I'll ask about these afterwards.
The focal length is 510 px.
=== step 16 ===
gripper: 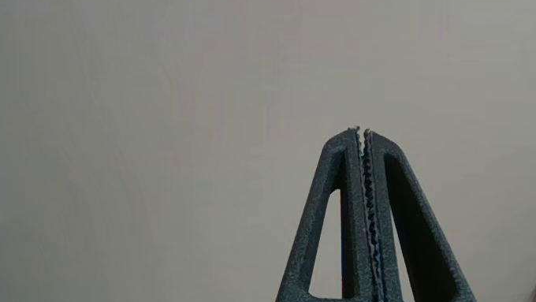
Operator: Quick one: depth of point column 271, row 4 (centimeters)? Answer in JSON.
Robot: {"answer_cm": 54.1}
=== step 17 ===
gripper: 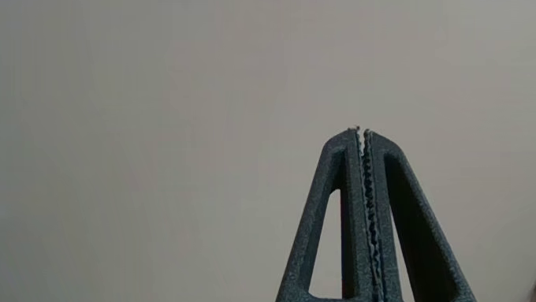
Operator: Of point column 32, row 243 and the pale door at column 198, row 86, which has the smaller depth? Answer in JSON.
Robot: {"answer": "pale door at column 198, row 86"}
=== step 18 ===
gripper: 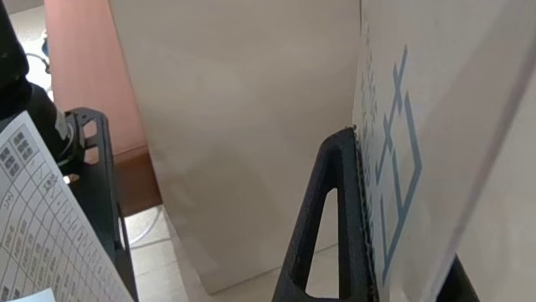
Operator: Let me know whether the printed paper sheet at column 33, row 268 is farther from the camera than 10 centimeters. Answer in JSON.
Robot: {"answer": true}
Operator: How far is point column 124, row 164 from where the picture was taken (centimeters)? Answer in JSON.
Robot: {"answer_cm": 82.5}
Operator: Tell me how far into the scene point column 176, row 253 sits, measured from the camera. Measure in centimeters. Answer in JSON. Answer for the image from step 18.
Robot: {"answer_cm": 119.2}
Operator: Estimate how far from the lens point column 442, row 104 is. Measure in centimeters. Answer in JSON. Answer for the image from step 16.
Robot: {"answer_cm": 60.3}
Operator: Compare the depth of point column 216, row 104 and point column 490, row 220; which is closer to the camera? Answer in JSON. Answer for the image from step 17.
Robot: {"answer": "point column 216, row 104"}
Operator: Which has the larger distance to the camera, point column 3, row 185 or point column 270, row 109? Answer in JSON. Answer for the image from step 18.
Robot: {"answer": "point column 270, row 109"}
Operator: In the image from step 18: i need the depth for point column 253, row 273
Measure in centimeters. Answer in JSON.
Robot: {"answer_cm": 110.1}
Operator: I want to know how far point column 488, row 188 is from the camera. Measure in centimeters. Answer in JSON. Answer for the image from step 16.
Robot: {"answer_cm": 67.3}
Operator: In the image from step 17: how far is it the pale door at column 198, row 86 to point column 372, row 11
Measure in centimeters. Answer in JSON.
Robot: {"answer_cm": 21.3}
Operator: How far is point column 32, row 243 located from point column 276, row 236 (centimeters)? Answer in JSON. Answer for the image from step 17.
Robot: {"answer_cm": 33.5}
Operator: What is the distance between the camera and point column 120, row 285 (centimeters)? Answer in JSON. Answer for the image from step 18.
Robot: {"answer_cm": 44.4}
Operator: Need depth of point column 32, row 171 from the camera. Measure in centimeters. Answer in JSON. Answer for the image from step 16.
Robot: {"answer_cm": 63.9}
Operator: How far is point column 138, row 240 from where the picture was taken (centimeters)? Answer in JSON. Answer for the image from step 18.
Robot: {"answer_cm": 127.1}
